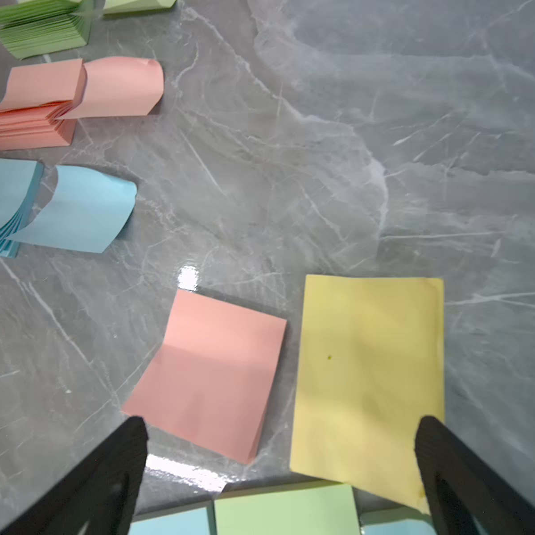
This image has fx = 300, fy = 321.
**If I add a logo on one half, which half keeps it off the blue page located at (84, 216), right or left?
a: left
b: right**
b: right

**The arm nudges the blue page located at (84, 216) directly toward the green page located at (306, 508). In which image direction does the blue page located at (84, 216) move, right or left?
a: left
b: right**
b: right

